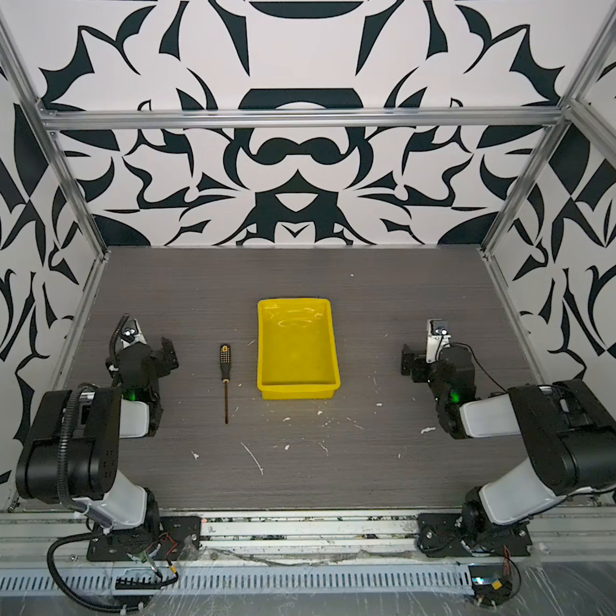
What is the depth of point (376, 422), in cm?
90.4
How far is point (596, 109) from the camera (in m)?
0.880
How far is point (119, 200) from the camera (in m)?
1.160
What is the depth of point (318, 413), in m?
0.909
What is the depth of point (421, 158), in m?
1.058
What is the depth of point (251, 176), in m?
1.096
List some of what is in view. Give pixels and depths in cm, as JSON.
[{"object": "aluminium base rail", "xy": [323, 529], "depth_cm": 76.5}]
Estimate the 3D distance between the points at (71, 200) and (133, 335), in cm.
51.3
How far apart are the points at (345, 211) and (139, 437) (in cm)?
82.3
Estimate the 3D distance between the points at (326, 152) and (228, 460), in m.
0.761
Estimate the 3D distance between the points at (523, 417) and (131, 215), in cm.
108.1
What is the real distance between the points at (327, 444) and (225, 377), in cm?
27.2
